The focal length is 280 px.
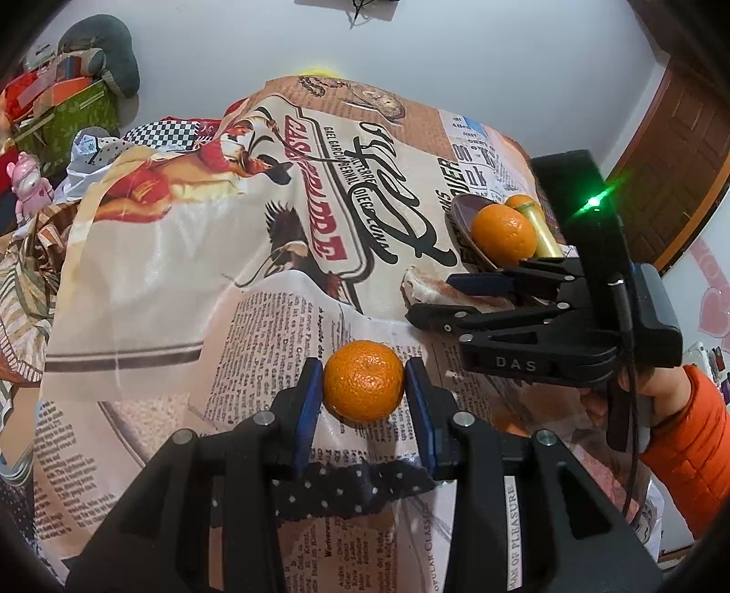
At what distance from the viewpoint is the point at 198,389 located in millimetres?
137

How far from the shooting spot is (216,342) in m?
0.155

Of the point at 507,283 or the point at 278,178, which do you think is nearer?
the point at 507,283

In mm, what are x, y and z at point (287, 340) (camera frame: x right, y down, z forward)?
(-40, 24, 140)

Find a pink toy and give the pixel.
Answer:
(30, 182)

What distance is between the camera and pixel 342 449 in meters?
0.115

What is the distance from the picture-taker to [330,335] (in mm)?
151

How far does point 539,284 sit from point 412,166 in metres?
0.264

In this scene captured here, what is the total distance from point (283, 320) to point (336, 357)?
4.5 cm

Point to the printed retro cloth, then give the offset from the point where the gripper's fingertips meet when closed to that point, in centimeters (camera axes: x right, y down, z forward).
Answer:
(228, 256), offset (-9.6, -6.1, 4.8)

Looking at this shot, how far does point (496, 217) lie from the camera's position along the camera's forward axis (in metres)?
0.225

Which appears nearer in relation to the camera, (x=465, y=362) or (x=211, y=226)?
(x=465, y=362)

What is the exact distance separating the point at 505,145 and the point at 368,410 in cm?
63.7

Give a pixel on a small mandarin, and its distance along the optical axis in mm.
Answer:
[363, 381], 108 mm

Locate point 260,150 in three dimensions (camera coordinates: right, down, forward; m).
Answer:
(-0.105, -0.143, 0.240)

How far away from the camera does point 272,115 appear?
273 millimetres

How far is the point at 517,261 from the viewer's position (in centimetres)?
22.8

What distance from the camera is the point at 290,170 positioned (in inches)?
9.44

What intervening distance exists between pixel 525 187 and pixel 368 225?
14.49 inches

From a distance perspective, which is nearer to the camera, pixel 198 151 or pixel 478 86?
pixel 198 151

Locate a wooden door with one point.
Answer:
(675,150)
